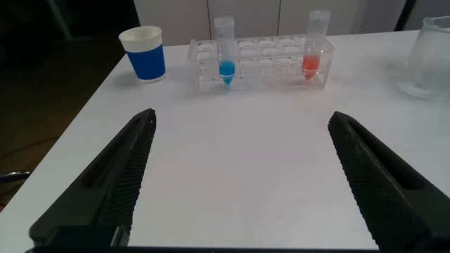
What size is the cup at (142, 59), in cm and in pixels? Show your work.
Physical size ≈ 10.6 cm
Edges: (139, 27), (144, 81)
Size in pixels = √((144 - 139)² + (81 - 27)²) = 54 px
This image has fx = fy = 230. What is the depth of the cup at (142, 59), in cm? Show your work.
Distance from the camera = focal length · physical size / size in pixels = 230 · 10.6 / 54 = 45.1 cm
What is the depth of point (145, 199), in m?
0.262
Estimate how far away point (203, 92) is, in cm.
42.3
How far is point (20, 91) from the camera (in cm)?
206.4
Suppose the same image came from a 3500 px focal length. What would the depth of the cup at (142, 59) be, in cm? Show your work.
Distance from the camera = focal length · physical size / size in pixels = 3500 · 10.6 / 54 = 687.0 cm
